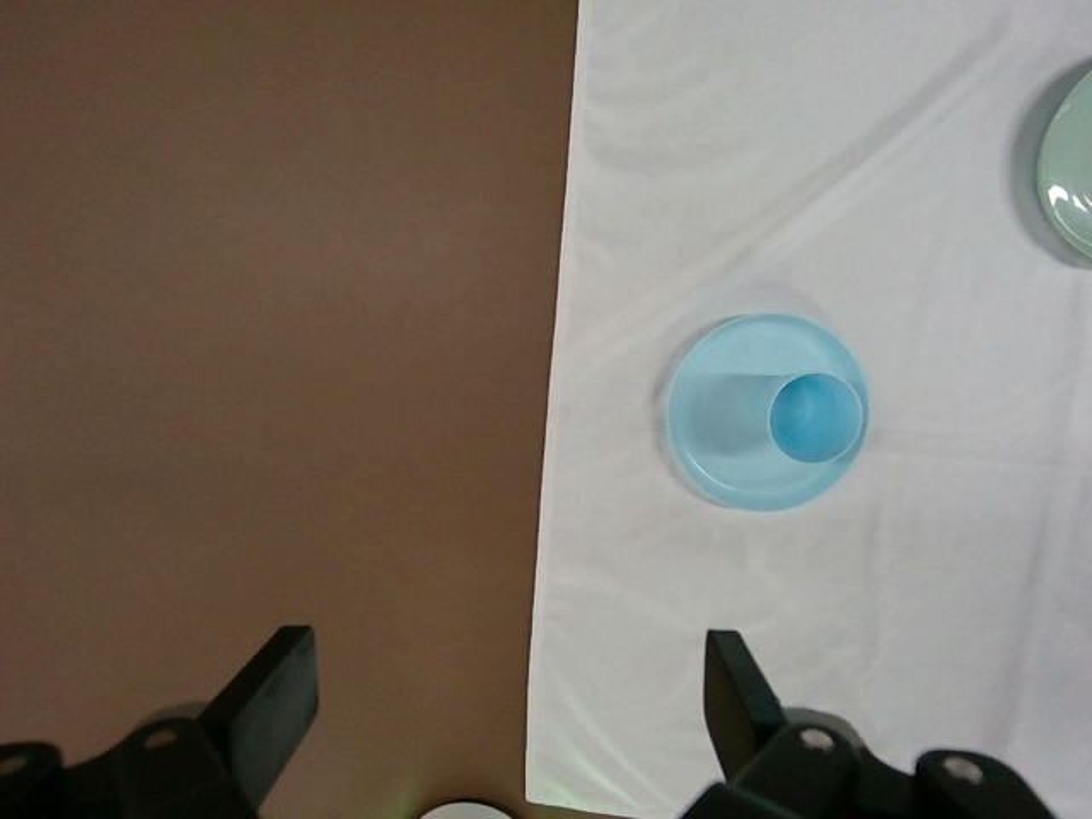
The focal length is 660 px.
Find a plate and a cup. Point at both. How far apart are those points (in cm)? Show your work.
Plate: at (760, 478), depth ≈ 62.5 cm
Cup: at (809, 413), depth ≈ 59.6 cm
Difference across the image ≈ 7.1 cm
Depth difference = 62.5 − 59.6 = 2.9 cm
Total distance = √(difference across the image² + depth difference²) = √(7.1² + 2.9²) = 7.7 cm
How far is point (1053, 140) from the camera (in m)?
0.566
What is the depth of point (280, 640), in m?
0.141
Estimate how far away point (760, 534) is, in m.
0.638
